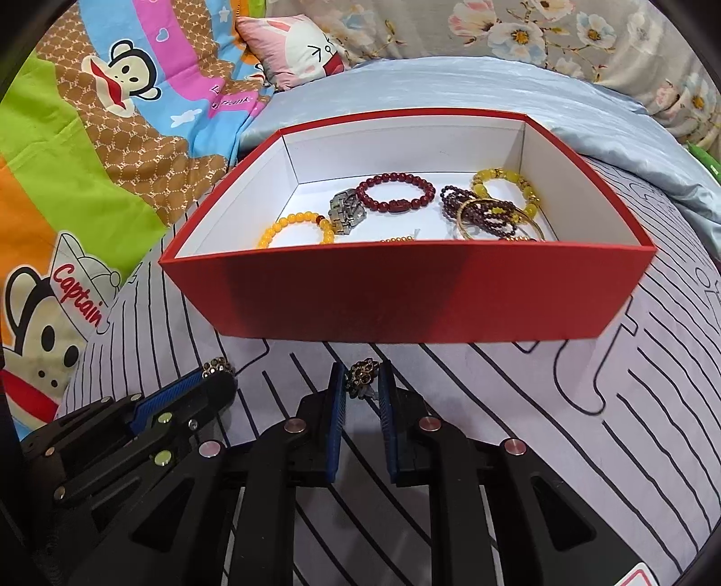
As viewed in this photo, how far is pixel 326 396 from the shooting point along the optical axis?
3.76 inches

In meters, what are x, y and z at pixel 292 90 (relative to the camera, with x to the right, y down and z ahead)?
(-0.196, -0.601, 0.605)

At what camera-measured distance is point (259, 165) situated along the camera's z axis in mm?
195

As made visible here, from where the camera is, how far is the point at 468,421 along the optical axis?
0.109 m

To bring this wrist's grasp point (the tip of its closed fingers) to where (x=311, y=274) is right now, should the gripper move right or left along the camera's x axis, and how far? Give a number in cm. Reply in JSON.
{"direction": "left", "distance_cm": 2.0}

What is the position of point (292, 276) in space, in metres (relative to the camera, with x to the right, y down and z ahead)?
(-0.026, -0.010, 0.104)

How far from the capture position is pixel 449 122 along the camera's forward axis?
0.195m

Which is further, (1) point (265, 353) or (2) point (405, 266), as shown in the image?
(1) point (265, 353)

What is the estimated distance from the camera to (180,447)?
0.079 m

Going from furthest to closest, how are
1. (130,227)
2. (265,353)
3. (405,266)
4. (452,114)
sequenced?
(130,227) → (452,114) → (265,353) → (405,266)

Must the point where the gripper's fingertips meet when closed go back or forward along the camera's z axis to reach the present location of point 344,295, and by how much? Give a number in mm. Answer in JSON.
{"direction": "back", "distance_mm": 20}

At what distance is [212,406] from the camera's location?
0.365 feet

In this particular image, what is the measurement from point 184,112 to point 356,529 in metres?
0.629

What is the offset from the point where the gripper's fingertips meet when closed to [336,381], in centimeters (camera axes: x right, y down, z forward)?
(-1.1, -0.6, -2.4)

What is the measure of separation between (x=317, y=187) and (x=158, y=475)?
25.7 centimetres

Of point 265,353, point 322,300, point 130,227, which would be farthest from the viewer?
point 130,227

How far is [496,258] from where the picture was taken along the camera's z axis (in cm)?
8.2

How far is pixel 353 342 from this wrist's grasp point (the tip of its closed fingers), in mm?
21

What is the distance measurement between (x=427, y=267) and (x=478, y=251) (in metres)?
0.018

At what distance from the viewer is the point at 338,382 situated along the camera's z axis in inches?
4.15

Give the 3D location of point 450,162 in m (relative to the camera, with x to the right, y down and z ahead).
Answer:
(0.081, -0.129, 0.224)

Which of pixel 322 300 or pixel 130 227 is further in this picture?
pixel 130 227

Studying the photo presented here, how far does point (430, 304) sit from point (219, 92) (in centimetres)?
66.9

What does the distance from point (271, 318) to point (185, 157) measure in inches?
16.03

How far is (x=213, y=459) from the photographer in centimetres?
6.2

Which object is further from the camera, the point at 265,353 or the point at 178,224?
the point at 178,224

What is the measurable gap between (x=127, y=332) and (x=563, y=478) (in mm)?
314
